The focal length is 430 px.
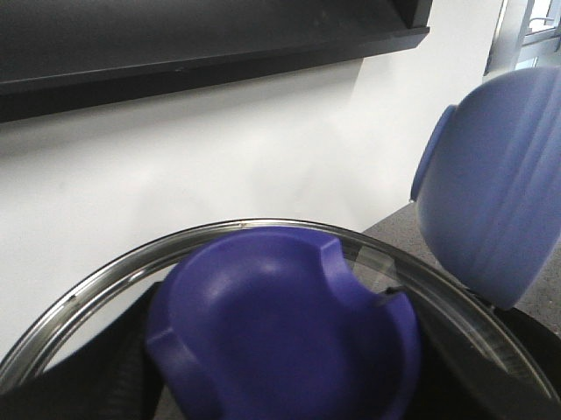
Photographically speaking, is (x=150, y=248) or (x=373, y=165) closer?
(x=150, y=248)

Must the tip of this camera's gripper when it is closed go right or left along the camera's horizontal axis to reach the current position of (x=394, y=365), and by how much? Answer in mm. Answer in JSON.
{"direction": "right", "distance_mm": 25}

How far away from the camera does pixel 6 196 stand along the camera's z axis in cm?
29.5

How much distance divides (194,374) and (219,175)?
1.150 feet

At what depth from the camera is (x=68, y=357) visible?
75 mm

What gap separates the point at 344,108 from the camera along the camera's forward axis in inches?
21.53

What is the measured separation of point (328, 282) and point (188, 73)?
22.2cm

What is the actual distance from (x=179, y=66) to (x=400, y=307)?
232mm

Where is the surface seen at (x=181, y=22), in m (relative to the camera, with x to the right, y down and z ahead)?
(-0.067, -0.115, 0.294)

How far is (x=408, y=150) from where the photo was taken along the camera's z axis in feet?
2.352

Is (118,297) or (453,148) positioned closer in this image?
(118,297)

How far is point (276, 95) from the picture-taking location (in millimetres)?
455

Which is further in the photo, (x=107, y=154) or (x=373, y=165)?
(x=373, y=165)

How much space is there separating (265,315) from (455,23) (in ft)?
2.252

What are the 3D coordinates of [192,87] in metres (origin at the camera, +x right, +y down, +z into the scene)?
(-0.062, -0.074, 0.305)

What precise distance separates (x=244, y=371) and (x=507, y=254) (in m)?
0.169

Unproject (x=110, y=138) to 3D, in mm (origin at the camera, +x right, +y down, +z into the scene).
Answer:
(-133, -42, 340)

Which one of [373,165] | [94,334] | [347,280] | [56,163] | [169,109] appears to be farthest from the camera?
[373,165]

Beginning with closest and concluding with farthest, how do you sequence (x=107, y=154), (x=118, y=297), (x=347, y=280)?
1. (x=347, y=280)
2. (x=118, y=297)
3. (x=107, y=154)

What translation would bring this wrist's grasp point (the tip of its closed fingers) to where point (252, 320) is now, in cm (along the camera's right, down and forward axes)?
(-0.7, -0.1, -0.9)

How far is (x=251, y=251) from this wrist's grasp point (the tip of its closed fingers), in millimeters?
19

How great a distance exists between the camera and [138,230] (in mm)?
385

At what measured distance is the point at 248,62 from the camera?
0.329m

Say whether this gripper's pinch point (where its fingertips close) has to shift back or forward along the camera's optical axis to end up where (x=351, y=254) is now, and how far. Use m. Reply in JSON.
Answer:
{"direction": "forward", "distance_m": 0.078}

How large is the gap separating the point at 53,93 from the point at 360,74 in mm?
393

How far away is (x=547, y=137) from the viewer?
0.664ft

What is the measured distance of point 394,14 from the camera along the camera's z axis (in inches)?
17.93
